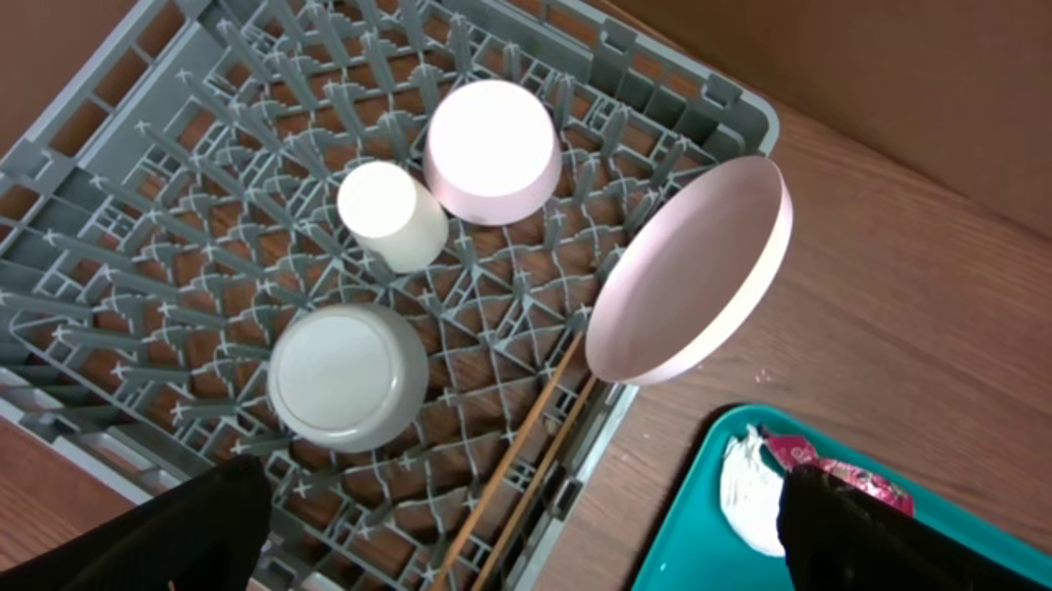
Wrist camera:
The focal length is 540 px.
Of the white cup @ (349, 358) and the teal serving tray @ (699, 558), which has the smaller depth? The white cup, I think.
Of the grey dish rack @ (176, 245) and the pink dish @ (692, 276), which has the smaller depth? The pink dish, I think.
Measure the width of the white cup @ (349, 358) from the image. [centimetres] Roughly 11.1 centimetres.
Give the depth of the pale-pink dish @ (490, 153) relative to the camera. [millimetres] Around 413 millimetres.
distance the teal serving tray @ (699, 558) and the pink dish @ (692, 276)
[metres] Just about 0.247 metres.
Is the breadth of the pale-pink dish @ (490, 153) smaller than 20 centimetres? yes
